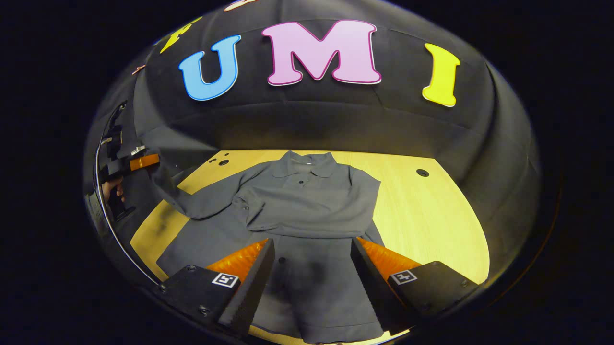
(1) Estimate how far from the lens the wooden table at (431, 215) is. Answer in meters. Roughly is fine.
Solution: 0.29 m
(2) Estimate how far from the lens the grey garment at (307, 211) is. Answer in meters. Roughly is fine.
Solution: 0.36 m
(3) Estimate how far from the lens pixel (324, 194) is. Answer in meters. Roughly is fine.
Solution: 0.40 m
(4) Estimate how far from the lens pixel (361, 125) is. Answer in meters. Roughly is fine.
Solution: 0.51 m
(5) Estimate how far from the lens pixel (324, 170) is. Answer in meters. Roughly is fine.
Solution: 0.50 m
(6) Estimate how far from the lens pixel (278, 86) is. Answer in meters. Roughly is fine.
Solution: 0.43 m
